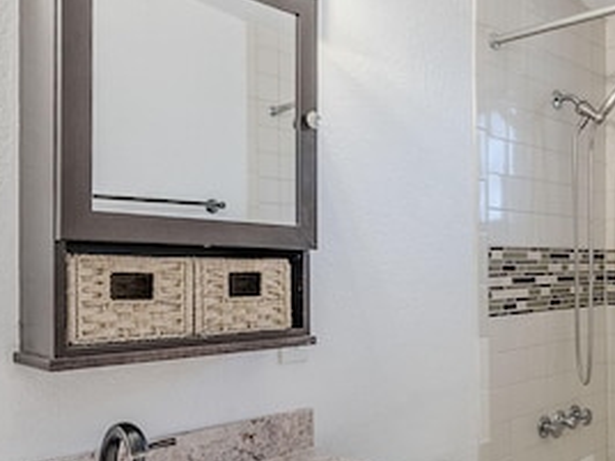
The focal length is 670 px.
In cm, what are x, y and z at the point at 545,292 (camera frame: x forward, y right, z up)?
(222, 82, -21)

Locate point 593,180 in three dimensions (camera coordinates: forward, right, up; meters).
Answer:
(2.46, 1.10, 0.20)

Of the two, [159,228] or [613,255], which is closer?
[159,228]

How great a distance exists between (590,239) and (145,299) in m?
1.83

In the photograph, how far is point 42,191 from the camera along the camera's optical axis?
3.78 feet

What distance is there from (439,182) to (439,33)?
42cm

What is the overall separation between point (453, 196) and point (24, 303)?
1152mm

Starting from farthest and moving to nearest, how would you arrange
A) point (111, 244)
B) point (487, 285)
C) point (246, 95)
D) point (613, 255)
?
point (613, 255), point (487, 285), point (246, 95), point (111, 244)

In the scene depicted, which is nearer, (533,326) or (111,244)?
(111,244)

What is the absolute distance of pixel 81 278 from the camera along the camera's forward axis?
3.74ft

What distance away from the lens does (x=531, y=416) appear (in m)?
2.14

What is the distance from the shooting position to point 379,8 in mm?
1758

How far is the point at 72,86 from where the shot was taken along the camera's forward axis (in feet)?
3.77

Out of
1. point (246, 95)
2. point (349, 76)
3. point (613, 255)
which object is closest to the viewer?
point (246, 95)

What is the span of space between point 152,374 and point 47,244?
0.34m

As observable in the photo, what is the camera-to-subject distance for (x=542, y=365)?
7.21ft

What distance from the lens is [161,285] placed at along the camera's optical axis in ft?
4.04

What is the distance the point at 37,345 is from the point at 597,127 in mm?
2116

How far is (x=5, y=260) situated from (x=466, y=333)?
1.23 metres

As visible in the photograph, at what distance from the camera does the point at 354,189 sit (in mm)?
1668

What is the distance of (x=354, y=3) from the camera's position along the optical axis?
170 centimetres

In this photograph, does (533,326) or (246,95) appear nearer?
(246,95)

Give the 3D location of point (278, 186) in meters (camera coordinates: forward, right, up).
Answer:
(1.41, -0.05, 0.09)
